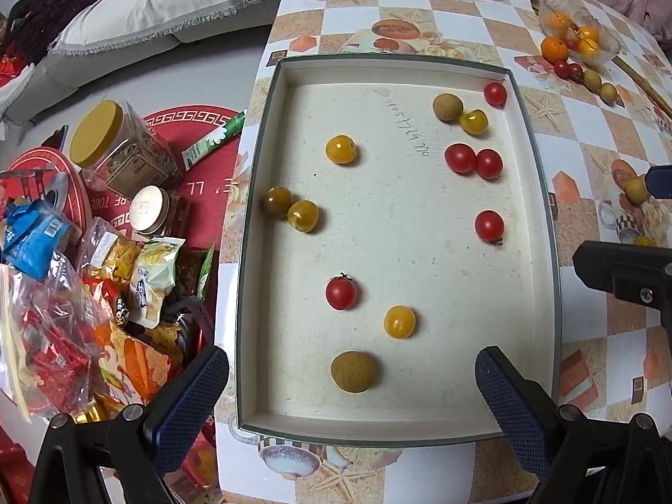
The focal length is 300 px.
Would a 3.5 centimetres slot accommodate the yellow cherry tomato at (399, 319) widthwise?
Yes.
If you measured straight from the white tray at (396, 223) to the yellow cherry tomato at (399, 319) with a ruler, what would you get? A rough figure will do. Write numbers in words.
Seven centimetres.
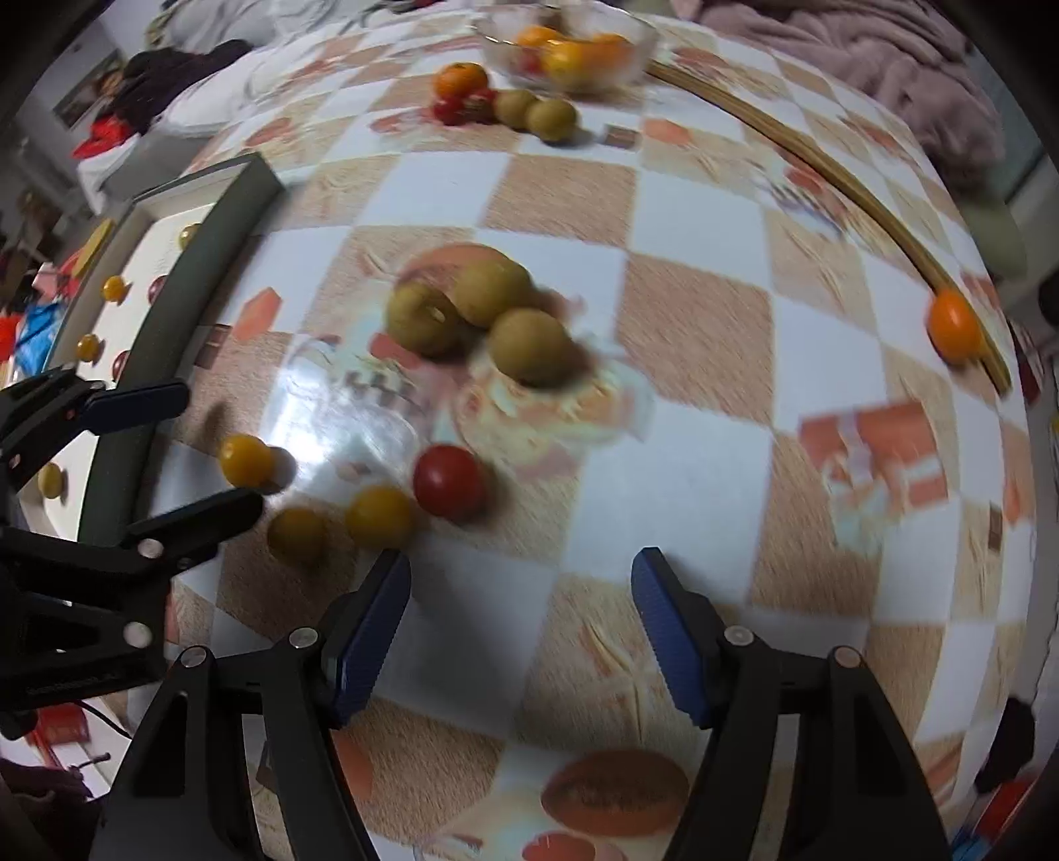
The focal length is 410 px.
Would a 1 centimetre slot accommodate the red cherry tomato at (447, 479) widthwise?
No.
